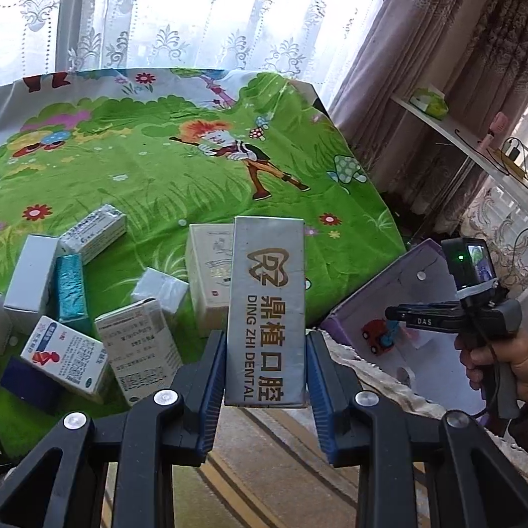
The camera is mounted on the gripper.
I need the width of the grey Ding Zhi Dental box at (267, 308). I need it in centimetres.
2.9 cm
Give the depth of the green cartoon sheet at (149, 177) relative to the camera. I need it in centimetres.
39.9 cm
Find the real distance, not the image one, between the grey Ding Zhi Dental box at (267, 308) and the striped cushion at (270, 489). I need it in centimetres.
10.2 cm
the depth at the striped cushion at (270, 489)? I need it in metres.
0.129 m
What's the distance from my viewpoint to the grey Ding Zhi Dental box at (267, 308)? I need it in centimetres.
11.7 cm
